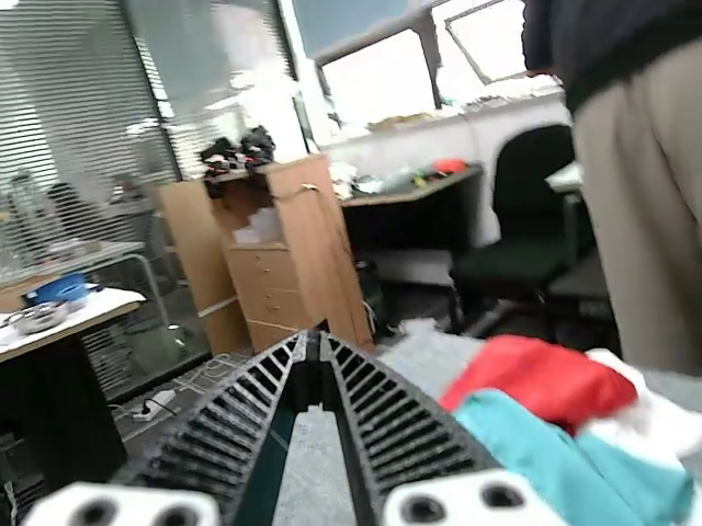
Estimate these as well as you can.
Check whether the distance from the camera to the red shirt located at (x=539, y=372) is below 110 centimeters. Answer in JSON.
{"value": true}

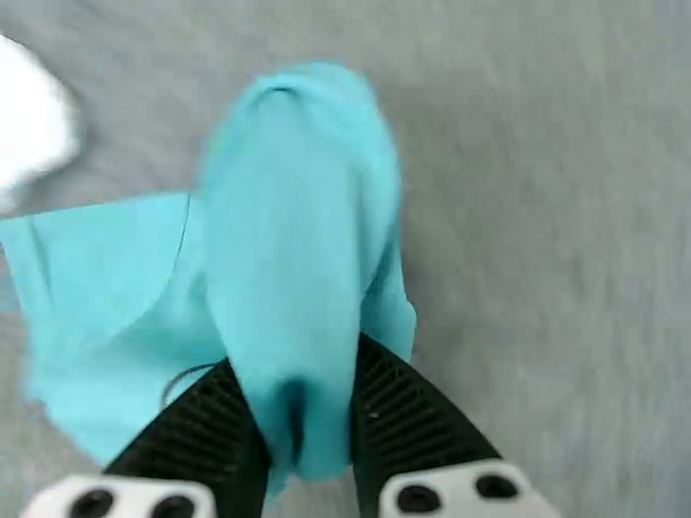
Check whether the distance from the camera to the white shirt located at (x=31, y=130) is below 40 centimeters. Answer in JSON.
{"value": true}

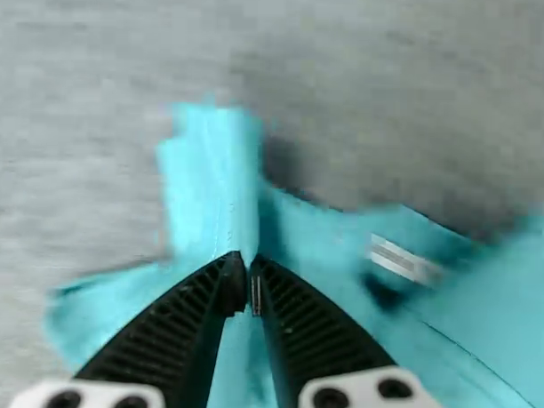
Check whether the distance from the camera to the teal shirt located at (x=211, y=188) is below 20 centimeters. Answer in JSON.
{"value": true}

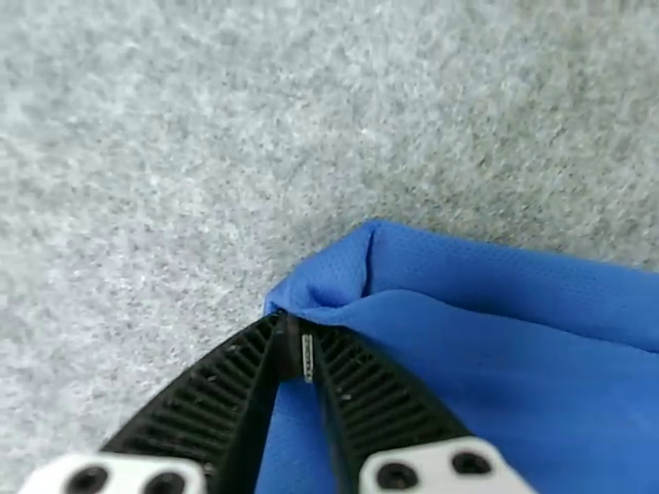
Check whether the distance from the camera to the surface at (x=414, y=218) is below 8 centimeters. Answer in JSON.
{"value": false}

